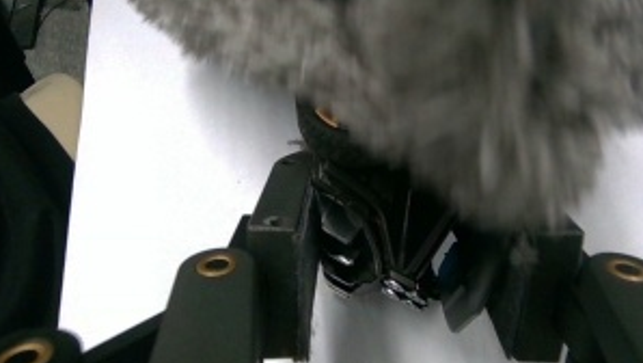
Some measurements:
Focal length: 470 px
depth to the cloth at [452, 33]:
0.05 meters
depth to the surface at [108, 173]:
0.15 meters
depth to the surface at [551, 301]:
0.07 meters
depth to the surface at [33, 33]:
1.09 meters
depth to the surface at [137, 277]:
0.14 meters
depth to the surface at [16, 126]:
0.27 meters
